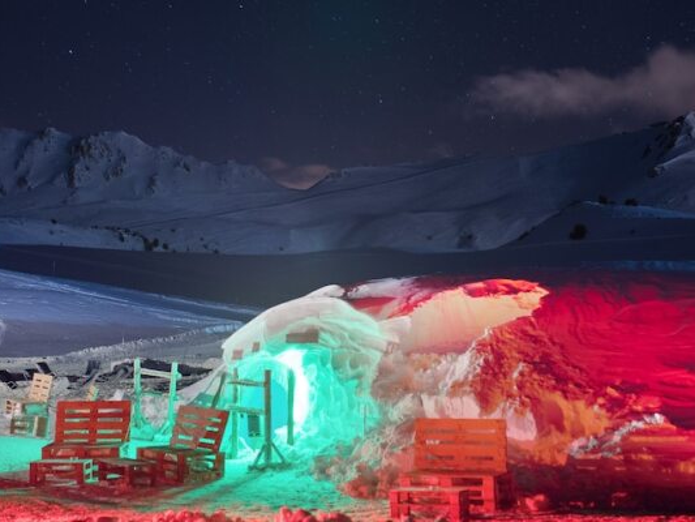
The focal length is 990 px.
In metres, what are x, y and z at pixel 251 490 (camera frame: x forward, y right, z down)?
(10.87, -1.06, 2.52)

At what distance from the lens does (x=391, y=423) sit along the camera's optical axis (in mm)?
11886

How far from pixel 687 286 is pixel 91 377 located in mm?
14501

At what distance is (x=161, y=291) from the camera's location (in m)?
50.2

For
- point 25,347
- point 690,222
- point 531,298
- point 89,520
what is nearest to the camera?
point 89,520

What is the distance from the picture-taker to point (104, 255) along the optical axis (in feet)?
196

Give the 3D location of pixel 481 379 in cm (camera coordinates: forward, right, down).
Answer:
(1151, 156, 137)

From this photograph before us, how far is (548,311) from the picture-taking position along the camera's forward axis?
12775 mm

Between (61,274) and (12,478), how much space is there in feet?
141

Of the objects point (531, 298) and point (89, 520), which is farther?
point (531, 298)

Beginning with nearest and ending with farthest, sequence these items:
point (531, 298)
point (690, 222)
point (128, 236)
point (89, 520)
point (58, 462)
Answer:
1. point (89, 520)
2. point (58, 462)
3. point (531, 298)
4. point (690, 222)
5. point (128, 236)

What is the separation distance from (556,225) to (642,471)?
38141 mm

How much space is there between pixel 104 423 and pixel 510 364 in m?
5.11

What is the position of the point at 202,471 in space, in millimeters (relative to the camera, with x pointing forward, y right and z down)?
(11573, -1699, 2473)

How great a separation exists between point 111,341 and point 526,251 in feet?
64.0

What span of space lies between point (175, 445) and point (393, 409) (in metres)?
2.70

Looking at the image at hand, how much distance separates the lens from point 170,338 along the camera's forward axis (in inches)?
1270

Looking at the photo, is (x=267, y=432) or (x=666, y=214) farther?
(x=666, y=214)

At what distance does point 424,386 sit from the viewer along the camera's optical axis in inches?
477

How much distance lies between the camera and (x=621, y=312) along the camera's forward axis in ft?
42.0

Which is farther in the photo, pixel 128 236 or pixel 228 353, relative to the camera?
pixel 128 236

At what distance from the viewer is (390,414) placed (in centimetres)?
1208

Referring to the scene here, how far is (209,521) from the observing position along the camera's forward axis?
756cm
